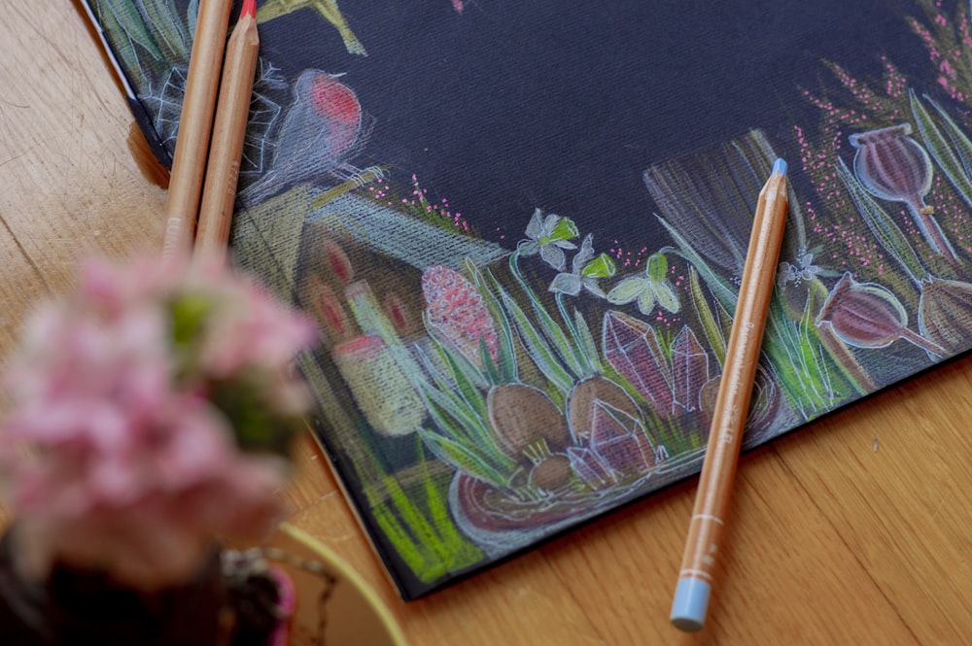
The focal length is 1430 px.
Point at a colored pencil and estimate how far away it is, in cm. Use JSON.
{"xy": [733, 408], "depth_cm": 46.3}
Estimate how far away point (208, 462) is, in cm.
28.3
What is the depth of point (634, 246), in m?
0.49
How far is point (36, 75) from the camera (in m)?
0.49
